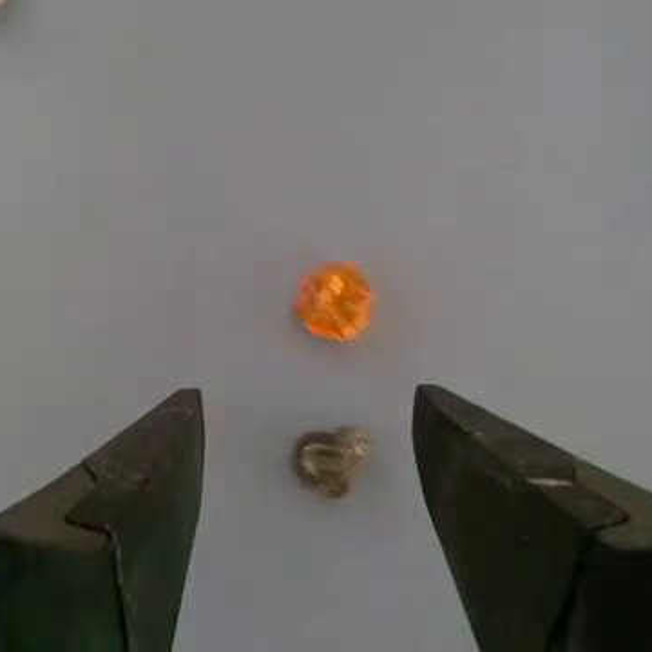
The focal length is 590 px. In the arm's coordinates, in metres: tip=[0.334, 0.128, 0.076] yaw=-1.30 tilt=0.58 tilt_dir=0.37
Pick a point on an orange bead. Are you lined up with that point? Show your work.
Orange bead: at (335, 296)
Going straight down, the gripper lands at: (296, 436)
Gap right in the picture ~ 0.013 m
Gap up in the picture ~ 0.042 m
Picture right, in the arm's axes = (cos(yaw), sin(yaw)) = (cos(-1.30), sin(-1.30)) = (0.267, -0.964)
Picture up, in the arm's axes = (-sin(yaw), cos(yaw)) = (0.964, 0.267)
Move = gap right * picture right + gap up * picture up = 0.013 * (0.267, -0.964) + 0.042 * (0.964, 0.267) = (0.044, -0.001) m
Goal = tip + move = (0.334, 0.128) + (0.044, -0.001) = (0.378, 0.127) m
Distance to move = sqrt(0.044**2 + (-0.001)**2) = 0.044 m
Lined up (within 0.02 m)? 0.044 >= 0.02, so no
